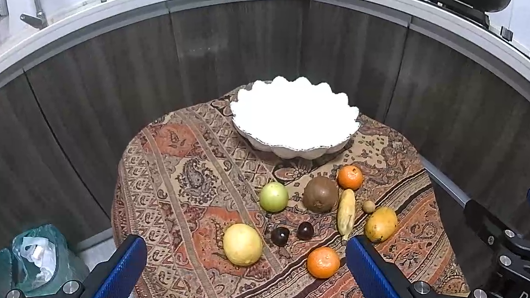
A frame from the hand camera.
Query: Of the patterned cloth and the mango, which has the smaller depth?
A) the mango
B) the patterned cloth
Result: A
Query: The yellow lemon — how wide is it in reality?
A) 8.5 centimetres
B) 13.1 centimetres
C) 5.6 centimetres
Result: C
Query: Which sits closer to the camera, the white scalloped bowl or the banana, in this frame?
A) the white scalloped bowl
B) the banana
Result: B
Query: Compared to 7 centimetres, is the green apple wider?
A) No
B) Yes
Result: A
